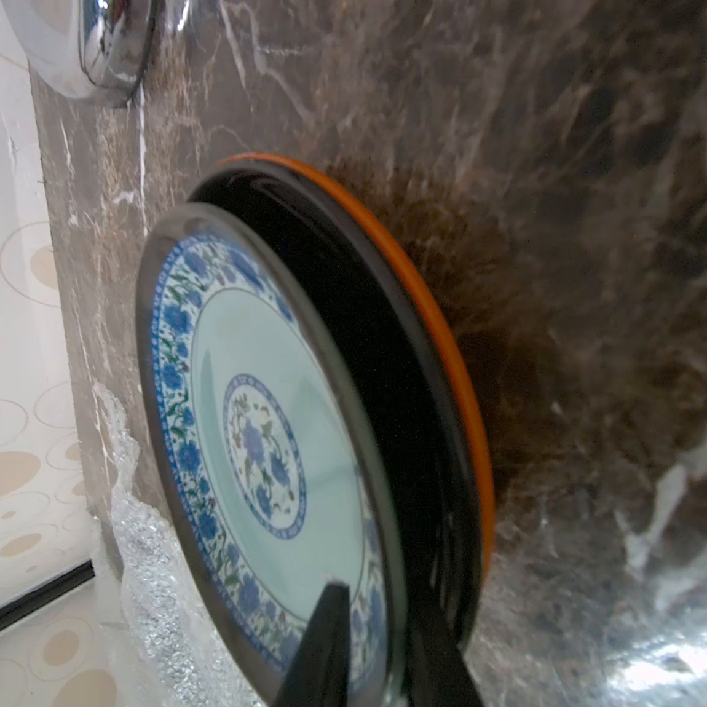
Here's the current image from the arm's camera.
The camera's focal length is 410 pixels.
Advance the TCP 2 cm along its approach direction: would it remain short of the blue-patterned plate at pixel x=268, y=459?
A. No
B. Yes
B. Yes
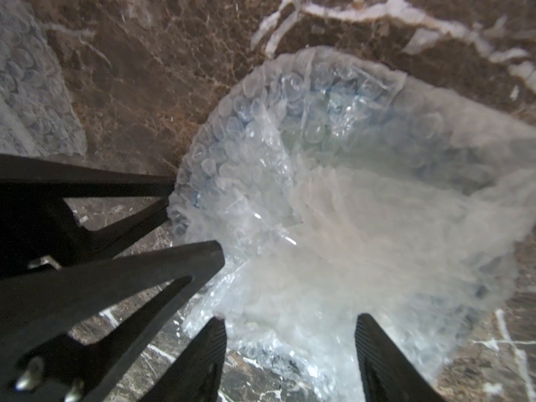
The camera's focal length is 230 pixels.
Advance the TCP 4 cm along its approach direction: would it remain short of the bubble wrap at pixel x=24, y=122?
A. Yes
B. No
A. Yes
